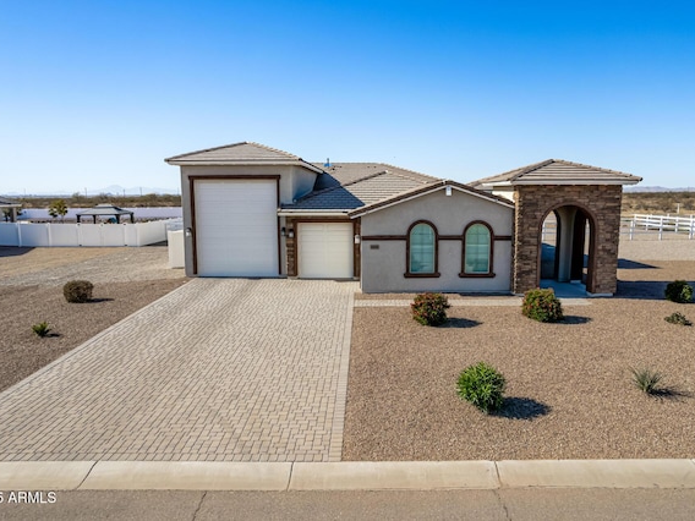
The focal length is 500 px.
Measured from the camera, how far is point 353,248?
20.0 m

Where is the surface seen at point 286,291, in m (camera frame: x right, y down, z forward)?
(-2.16, 1.12, 17.85)

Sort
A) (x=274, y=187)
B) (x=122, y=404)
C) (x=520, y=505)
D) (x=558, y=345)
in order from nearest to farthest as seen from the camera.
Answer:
(x=520, y=505), (x=122, y=404), (x=558, y=345), (x=274, y=187)

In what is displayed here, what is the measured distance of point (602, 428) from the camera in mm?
7332

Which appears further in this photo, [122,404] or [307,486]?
[122,404]

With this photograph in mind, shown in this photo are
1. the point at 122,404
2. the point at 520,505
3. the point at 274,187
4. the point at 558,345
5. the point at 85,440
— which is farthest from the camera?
the point at 274,187

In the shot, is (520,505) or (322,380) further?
(322,380)

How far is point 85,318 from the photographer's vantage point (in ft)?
47.2

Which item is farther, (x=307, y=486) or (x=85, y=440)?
(x=85, y=440)

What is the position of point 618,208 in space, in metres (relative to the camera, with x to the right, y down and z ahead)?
(8.94, -1.71, 16.17)

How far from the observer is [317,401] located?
8580mm

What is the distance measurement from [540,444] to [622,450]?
3.53 feet

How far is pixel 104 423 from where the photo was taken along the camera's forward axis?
7.94 meters

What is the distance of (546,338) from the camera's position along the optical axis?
11896mm

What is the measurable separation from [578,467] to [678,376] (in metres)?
4.49

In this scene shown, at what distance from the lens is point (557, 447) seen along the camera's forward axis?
6.87 m

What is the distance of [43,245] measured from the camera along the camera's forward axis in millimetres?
33532

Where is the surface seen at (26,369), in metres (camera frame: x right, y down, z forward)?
(-6.54, 2.23, 10.33)

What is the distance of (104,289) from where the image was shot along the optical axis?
18.7 m

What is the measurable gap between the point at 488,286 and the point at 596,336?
5.48 m

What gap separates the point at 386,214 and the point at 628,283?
9.89 meters

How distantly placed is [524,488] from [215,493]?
12.3 feet

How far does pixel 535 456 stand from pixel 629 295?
1228 centimetres
